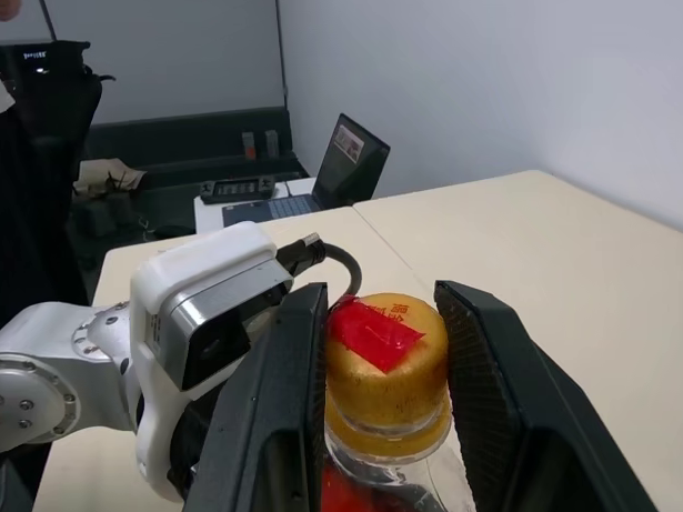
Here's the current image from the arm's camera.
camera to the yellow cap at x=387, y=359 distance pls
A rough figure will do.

About 85 mm.

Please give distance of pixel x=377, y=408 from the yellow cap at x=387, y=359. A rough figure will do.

About 10 mm.

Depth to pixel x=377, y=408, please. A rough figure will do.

About 86 mm.

